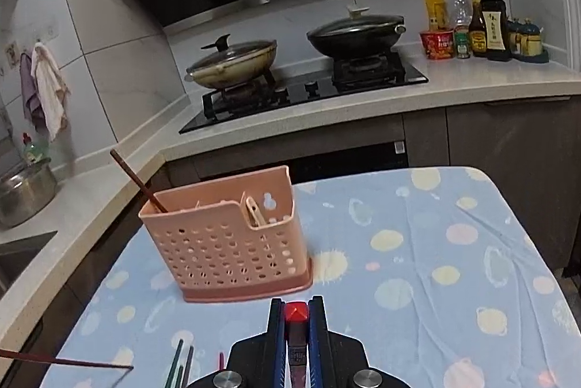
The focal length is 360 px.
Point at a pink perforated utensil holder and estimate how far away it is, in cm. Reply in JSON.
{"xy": [220, 260], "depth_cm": 42.2}
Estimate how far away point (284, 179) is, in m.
0.417
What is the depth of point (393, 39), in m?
0.967
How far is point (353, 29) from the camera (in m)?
0.915
